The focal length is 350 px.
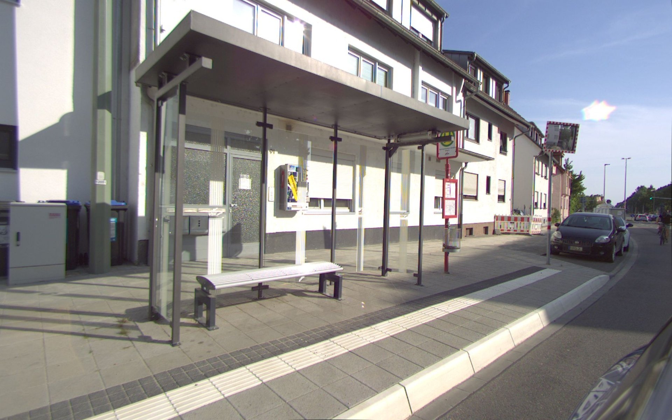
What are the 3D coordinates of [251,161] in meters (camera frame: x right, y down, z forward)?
(-1.74, -0.94, 7.58)

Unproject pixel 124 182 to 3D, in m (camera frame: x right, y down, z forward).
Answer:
(-3.94, -0.43, 6.60)

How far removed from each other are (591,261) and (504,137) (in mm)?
12606

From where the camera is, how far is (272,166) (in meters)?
7.84

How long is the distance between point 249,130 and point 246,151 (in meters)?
0.45

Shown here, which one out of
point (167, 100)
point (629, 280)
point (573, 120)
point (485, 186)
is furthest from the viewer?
point (485, 186)

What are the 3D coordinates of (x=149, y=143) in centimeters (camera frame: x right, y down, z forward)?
(-313, -104, 599)

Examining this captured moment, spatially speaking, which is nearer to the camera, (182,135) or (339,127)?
(182,135)

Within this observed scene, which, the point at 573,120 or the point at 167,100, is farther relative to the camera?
the point at 573,120

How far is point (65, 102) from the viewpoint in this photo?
5995 mm

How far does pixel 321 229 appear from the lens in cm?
905

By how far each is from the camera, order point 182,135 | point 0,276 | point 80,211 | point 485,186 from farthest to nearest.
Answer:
point 485,186
point 80,211
point 0,276
point 182,135

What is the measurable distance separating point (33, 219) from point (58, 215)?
0.28 m

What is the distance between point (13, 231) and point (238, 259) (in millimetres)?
3324

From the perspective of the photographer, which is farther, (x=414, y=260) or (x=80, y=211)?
(x=414, y=260)

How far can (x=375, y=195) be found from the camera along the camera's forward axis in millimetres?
10688

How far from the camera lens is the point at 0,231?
4986 millimetres

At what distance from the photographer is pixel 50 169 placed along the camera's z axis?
5.91m

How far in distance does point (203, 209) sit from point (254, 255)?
143 centimetres

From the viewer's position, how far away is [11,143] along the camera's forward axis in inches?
223

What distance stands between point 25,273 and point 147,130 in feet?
8.75

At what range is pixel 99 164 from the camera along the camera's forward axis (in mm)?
5245

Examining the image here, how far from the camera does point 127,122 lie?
663 centimetres
